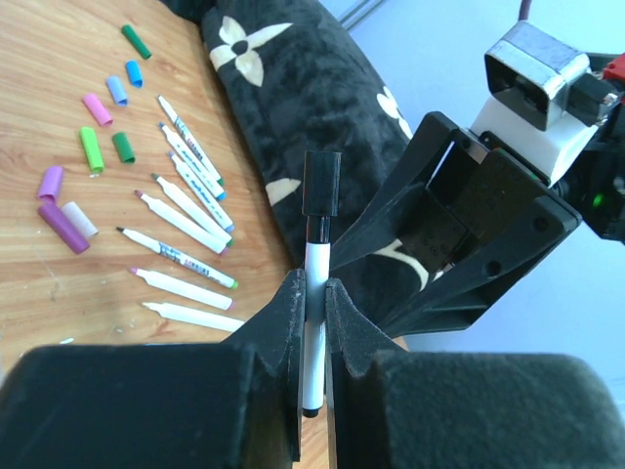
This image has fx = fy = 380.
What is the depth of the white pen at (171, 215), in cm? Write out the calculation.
True span ≈ 10.7 cm
Endpoints: (135, 192), (225, 249)
Apparent span = √((225 − 135)² + (249 − 192)²) = 107 px
Depth = focal length × true span ÷ apparent span = 380 × 10.7 ÷ 107 = 38.0 cm
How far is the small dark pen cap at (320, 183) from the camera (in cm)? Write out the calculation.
True span ≈ 2.2 cm
Endpoints: (319, 216), (322, 152)
Apparent span = √((322 − 319)² + (216 − 152)²) = 64 px
Depth = focal length × true span ÷ apparent span = 380 × 2.2 ÷ 64 = 13.1 cm
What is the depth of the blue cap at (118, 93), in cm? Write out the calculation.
True span ≈ 3.5 cm
Endpoints: (111, 75), (123, 105)
Apparent span = √((123 − 111)² + (105 − 75)²) = 32 px
Depth = focal length × true span ÷ apparent span = 380 × 3.5 ÷ 32 = 41.6 cm
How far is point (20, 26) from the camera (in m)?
0.35
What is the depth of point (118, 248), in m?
0.32
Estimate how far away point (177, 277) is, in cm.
35.6
